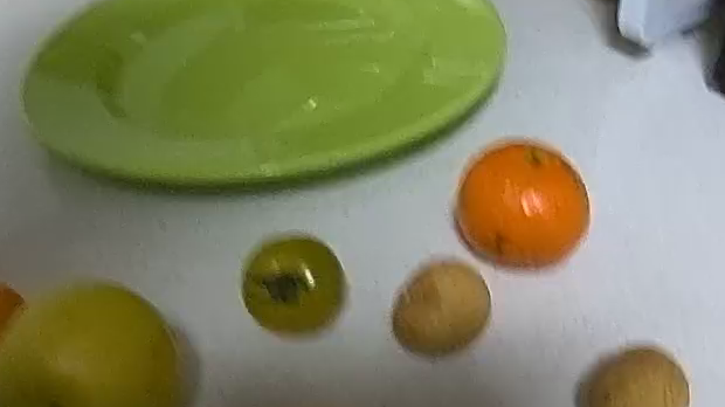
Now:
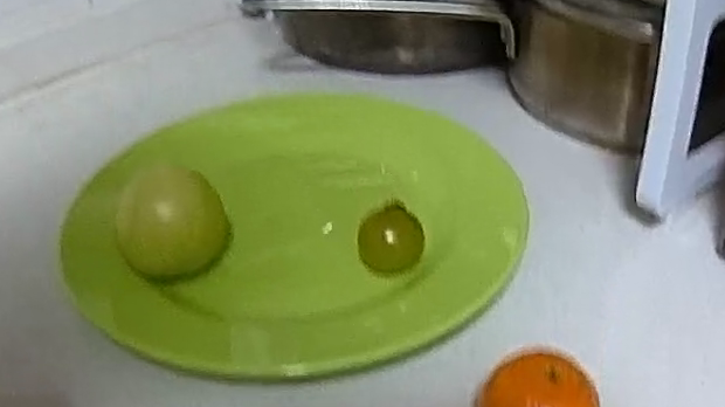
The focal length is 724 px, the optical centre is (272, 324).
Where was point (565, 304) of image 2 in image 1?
[549, 123]
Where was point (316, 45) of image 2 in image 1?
out of view
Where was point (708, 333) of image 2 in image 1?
[701, 153]
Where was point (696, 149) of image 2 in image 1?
out of view
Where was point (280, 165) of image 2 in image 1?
[252, 11]
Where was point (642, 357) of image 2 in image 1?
[633, 171]
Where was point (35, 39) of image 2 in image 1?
out of view
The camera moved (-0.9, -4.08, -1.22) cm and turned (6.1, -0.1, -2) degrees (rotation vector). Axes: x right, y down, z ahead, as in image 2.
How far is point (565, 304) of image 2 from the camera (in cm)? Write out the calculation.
In image 1: (549, 123)
Lens distortion: too large to triangulate
Depth by eye ≈ 29.4 cm
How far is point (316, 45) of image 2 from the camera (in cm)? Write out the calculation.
In image 1: out of view, so can't triangulate
Depth by eye ≈ 48.1 cm
